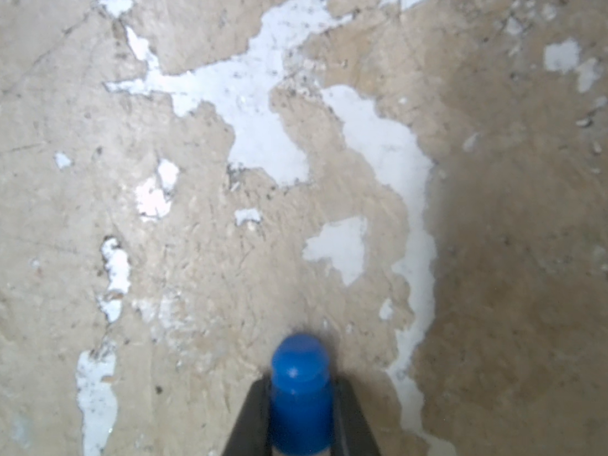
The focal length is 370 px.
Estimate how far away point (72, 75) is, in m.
0.086
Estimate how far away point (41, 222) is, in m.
0.091
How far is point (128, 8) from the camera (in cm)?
8.3
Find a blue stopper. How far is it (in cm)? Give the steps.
Location: (300, 396)
Opposite edges: (270, 395), (331, 395)
Span in pixels = 331 − 270 = 61 px
Physical span ≈ 1.4 cm
Distance = focal length × physical span ÷ span in pixels = 370 × 1.4 ÷ 61 = 8.5 cm
